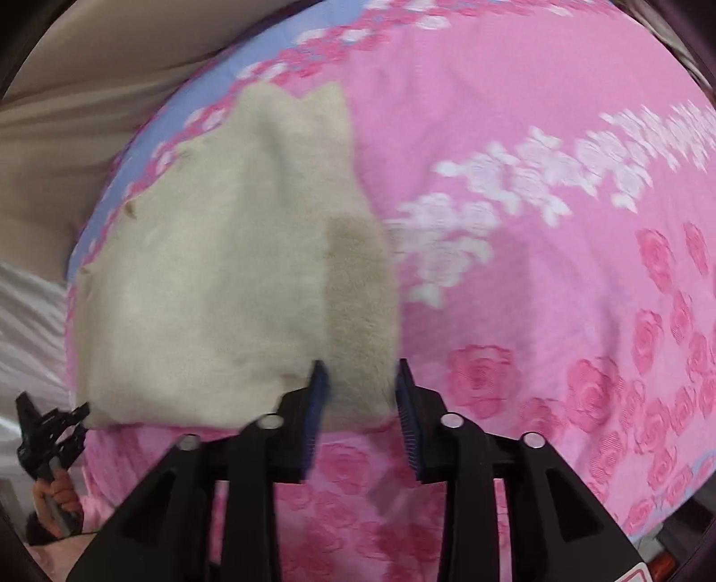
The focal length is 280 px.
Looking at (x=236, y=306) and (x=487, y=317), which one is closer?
(x=487, y=317)

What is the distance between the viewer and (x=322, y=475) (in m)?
0.146

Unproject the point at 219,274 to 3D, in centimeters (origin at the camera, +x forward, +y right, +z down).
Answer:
(18.3, -10.3, -2.0)

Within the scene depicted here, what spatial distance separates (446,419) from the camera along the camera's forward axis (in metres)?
0.073

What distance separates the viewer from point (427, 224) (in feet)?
0.530

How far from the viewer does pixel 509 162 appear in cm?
14.6

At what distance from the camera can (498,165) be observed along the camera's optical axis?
0.149 metres

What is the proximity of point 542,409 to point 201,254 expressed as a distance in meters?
0.260

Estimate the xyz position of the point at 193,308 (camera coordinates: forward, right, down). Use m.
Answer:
(0.187, -0.130, 0.005)

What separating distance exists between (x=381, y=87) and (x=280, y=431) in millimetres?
258

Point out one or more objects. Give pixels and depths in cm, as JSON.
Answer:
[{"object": "bedspread", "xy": [560, 269], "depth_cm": 12.6}]

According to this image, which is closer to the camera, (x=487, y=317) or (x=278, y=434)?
(x=278, y=434)

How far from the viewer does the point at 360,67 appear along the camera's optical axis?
0.200 m

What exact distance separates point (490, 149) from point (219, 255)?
21.0cm

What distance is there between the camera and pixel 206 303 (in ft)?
0.599

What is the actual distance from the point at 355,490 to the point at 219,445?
10.7 cm

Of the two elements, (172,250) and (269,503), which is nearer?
(269,503)

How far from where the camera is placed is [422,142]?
169mm
